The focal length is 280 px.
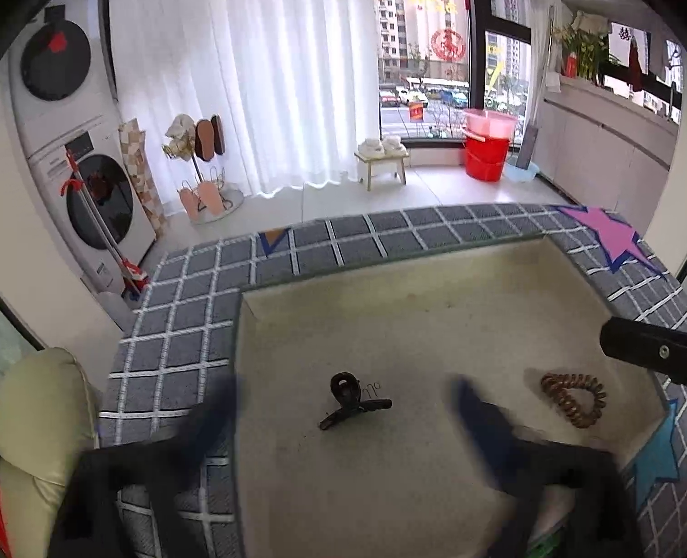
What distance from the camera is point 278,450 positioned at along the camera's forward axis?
5.55 inches

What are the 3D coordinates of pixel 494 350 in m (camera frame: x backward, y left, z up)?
(-0.176, -0.109, -0.049)

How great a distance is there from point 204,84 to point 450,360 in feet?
5.837

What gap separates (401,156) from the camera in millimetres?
1463

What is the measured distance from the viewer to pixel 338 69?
4.051 feet

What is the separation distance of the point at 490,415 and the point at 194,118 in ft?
6.074

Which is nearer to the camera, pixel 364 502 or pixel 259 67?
pixel 364 502

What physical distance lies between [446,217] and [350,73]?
1439 mm

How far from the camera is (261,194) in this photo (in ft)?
5.579

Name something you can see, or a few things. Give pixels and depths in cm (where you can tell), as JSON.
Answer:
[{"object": "shallow cream tray", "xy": [433, 279], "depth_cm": 22.2}, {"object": "tiny wire earring", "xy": [372, 388]}, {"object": "grey checked cloth", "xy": [182, 334], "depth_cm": 21.8}, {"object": "cream padded chair", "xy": [36, 420]}]

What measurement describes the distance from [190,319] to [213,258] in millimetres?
86

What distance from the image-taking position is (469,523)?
9.6cm

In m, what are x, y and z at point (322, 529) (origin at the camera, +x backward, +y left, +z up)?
(-0.104, 0.012, -0.132)

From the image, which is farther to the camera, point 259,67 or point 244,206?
point 244,206

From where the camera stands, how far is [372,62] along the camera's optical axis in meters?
1.216

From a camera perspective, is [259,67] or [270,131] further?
[270,131]

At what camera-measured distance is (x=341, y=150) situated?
5.207 feet

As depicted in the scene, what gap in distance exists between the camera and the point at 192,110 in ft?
4.179
